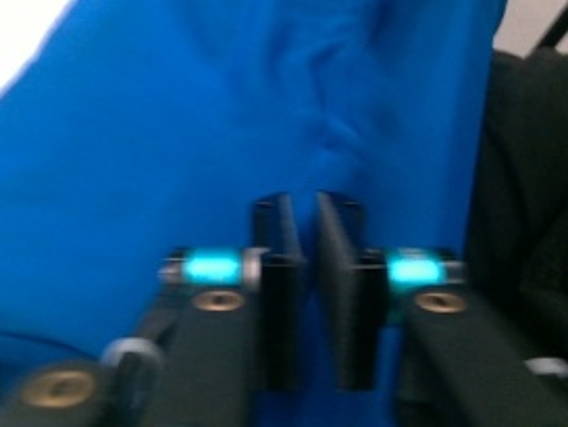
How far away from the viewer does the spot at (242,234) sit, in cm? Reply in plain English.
The distance between the camera and the spot at (242,234) comes out to 13.0 centimetres.

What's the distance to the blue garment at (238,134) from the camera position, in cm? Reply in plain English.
The blue garment at (238,134) lies at roughly 15.1 centimetres from the camera.

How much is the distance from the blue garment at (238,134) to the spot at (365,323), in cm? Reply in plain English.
A straight line from the blue garment at (238,134) to the spot at (365,323) would be 8.7 centimetres long.

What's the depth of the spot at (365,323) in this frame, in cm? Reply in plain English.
Relative to the camera, the spot at (365,323) sits at a depth of 8.4 centimetres.

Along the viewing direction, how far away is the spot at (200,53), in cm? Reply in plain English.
From where the picture was taken, the spot at (200,53) is about 17.3 centimetres away.

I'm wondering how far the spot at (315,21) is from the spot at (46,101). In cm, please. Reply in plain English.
The 3D distance between the spot at (46,101) and the spot at (315,21) comes to 10.4 centimetres.

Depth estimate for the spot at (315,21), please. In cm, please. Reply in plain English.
Measured from the camera, the spot at (315,21) is 17.3 centimetres away.

